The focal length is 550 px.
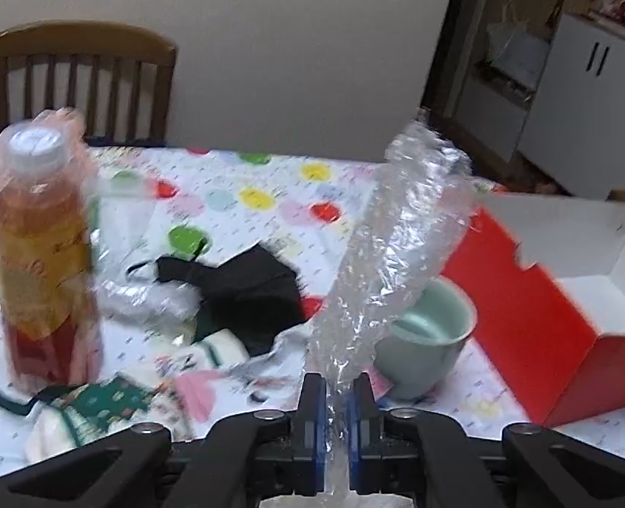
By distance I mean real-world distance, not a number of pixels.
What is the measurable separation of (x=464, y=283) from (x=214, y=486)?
1.537 ft

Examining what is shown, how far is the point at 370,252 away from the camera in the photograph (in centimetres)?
15.4

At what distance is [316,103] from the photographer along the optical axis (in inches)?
56.65

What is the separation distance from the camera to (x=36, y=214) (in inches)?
11.00

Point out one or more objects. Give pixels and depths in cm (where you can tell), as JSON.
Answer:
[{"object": "crumpled clear plastic bag", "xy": [399, 243]}, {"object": "red box", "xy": [584, 310]}, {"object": "black mask", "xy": [244, 288], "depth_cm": 41.0}, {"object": "wooden chair", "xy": [85, 80], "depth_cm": 118.2}]

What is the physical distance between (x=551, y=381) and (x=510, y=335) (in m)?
0.062

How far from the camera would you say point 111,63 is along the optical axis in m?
1.172

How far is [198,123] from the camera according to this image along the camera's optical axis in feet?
4.477

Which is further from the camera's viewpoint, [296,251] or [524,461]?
[296,251]

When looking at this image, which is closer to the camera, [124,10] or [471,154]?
[124,10]

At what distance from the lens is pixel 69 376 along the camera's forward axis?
338 mm

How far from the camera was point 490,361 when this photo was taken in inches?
18.72

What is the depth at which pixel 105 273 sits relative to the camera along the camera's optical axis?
0.429m

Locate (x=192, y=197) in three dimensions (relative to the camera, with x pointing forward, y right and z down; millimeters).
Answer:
(610, -134, -64)

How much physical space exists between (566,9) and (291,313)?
8.675ft

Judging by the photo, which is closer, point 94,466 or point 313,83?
point 94,466

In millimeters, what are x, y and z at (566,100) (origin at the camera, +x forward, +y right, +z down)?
(2404, 1218, -745)

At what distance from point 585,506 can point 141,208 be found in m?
0.558
